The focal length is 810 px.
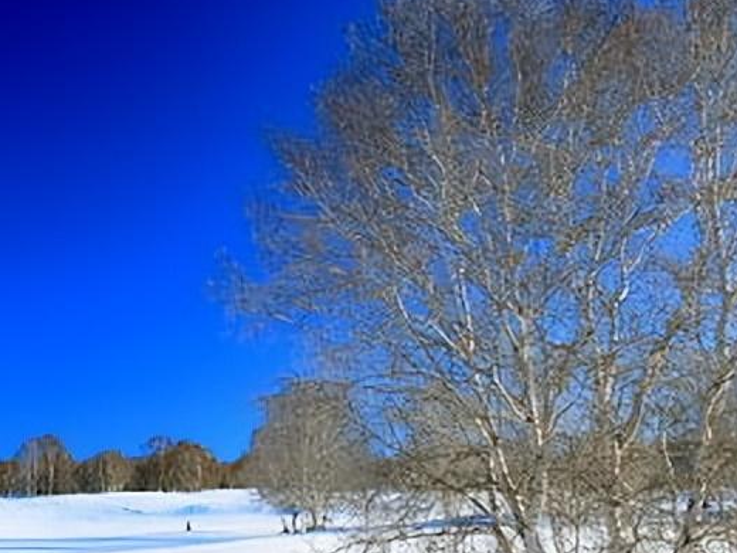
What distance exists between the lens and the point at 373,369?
8.31 meters

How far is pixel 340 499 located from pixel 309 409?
1206mm

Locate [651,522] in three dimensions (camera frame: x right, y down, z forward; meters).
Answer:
(2.58, 2.31, 7.71)

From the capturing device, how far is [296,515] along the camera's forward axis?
1479 inches

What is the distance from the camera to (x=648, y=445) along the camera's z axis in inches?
315

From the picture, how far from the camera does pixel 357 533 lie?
7.83 meters

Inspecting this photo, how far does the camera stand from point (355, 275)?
8348 mm

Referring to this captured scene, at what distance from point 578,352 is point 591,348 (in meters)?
0.19

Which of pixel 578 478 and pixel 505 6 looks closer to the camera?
pixel 578 478

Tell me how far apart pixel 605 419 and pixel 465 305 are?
1.72 meters

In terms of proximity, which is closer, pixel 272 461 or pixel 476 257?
pixel 476 257

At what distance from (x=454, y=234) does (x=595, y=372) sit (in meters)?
1.89

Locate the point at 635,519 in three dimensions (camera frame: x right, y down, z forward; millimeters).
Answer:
(2421, 2265, 7645)

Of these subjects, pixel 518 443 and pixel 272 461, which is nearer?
pixel 518 443

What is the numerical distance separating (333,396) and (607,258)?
9.69ft

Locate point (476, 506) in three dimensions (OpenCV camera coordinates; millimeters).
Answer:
(1068, 2328, 8127)

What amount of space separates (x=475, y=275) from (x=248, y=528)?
36.4 m

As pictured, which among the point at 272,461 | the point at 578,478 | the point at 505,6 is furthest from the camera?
the point at 272,461

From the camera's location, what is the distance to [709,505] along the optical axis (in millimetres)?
7702

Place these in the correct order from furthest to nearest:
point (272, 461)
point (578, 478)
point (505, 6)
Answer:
point (272, 461) → point (505, 6) → point (578, 478)

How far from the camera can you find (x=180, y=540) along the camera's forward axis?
32.9m

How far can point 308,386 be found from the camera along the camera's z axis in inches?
329

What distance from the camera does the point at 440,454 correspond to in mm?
7863
